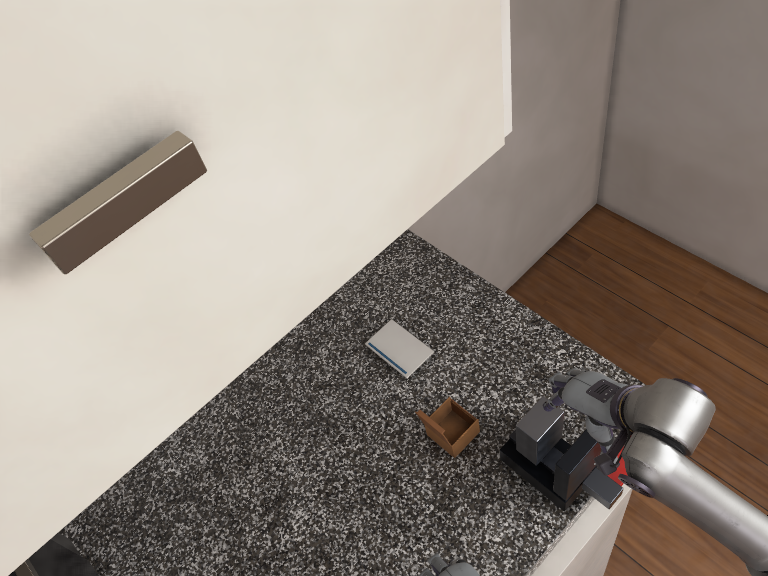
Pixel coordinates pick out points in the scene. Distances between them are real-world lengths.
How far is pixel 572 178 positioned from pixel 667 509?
1.215m

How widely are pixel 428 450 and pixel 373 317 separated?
369mm

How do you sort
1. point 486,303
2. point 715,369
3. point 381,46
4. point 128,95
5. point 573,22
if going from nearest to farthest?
point 128,95
point 381,46
point 486,303
point 573,22
point 715,369

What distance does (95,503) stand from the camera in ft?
4.977

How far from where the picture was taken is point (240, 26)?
503 mm

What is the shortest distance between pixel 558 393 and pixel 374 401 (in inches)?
23.89

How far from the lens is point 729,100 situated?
216.3cm

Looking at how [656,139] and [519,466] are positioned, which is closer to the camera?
[519,466]

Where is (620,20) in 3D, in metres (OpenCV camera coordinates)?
(0.765, -0.865, 2.265)

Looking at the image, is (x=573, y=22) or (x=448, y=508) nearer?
(x=448, y=508)

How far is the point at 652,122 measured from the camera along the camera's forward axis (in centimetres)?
244.6

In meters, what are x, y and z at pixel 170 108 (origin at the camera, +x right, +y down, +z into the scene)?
(-0.152, -0.128, 0.497)

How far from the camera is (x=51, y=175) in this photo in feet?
1.510

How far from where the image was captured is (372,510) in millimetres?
1410

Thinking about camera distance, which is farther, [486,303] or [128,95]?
[486,303]

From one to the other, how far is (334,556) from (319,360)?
17.77 inches

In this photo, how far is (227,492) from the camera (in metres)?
1.483

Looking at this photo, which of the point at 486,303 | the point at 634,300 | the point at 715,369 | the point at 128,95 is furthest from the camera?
the point at 634,300

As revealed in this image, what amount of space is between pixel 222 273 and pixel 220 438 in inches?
40.44

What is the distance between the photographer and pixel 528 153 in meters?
2.310

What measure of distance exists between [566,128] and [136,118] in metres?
2.130

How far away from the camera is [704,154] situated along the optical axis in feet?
7.778

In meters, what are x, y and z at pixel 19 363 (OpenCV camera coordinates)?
(-0.270, 0.056, 0.519)
